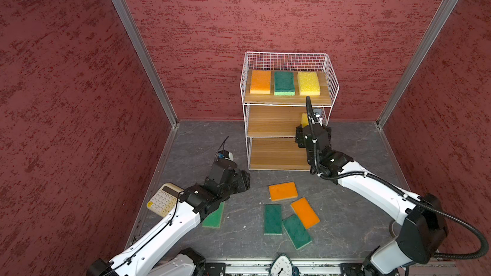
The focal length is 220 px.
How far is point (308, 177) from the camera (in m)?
1.017
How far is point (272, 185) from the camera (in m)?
0.964
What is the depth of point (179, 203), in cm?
52.5
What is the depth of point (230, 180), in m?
0.611
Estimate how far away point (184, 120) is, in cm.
125.8
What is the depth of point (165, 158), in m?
1.118
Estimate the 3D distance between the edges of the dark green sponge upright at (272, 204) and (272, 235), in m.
0.117
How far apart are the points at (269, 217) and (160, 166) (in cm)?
62.6
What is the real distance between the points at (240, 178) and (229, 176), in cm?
10.4
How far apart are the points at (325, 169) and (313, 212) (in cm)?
38.1
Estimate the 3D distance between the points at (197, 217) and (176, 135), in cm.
79.0
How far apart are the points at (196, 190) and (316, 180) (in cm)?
61.2
